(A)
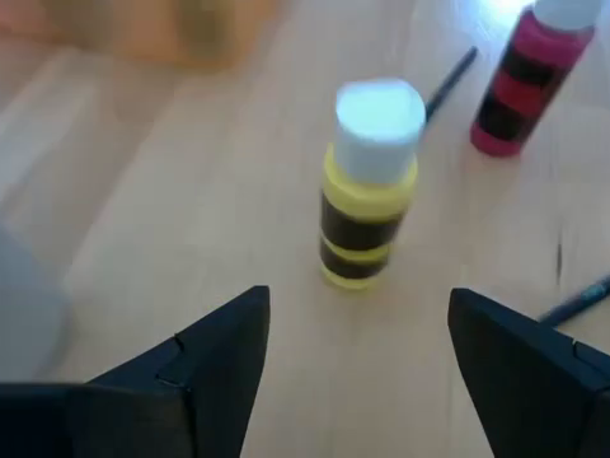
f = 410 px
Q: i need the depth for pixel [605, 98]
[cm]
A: Roughly 27.0 cm.
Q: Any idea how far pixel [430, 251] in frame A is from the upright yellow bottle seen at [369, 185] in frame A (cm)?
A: Roughly 9.2 cm.
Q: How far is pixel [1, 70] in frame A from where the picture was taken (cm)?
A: Roughly 28.0 cm.
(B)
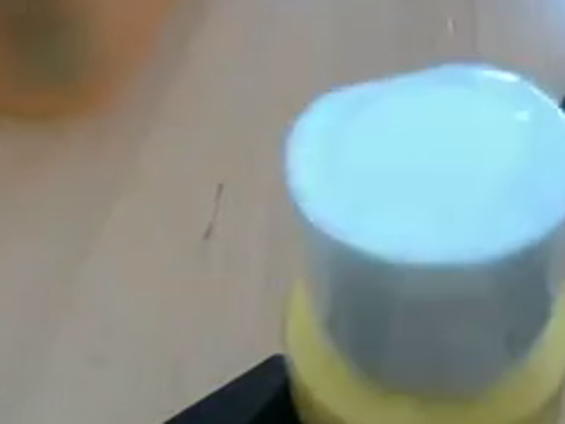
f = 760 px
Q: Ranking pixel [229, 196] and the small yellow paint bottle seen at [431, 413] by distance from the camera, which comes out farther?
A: Pixel [229, 196].
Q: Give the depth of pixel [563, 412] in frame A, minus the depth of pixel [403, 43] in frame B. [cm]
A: -19.1 cm.
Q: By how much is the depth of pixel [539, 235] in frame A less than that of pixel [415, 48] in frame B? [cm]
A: 3.6 cm.
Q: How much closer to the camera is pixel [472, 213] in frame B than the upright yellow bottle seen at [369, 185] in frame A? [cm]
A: 7.0 cm.
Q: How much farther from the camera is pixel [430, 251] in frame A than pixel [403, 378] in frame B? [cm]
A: 13.7 cm.
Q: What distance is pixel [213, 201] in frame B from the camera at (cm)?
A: Roughly 21.0 cm.
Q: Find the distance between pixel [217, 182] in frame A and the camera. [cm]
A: Roughly 23.2 cm.
